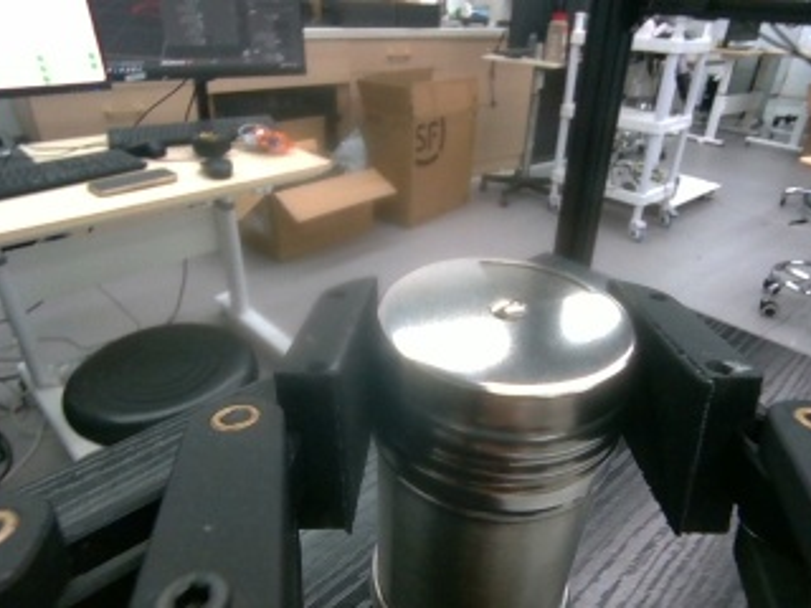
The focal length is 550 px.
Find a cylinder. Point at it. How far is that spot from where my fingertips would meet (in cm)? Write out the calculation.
Where the fingertips would meet: at (483, 341), depth: about 11.4 cm
Cylinder: at (508, 338), depth: about 7.5 cm
Ahead = object depth - fingertip depth = 7.5 - 11.4 = -3.9 cm
Right of the fingertips: about 0.0 cm
Down from the fingertips: about -0.3 cm
Straight-line distance = sqrt(ahead^2 + right^2 + down^2) = sqrt((-3.9)^2 + 0.0^2 + (-0.3)^2) = 3.9 cm
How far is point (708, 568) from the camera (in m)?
0.158
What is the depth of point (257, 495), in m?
0.055
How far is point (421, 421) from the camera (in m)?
0.071
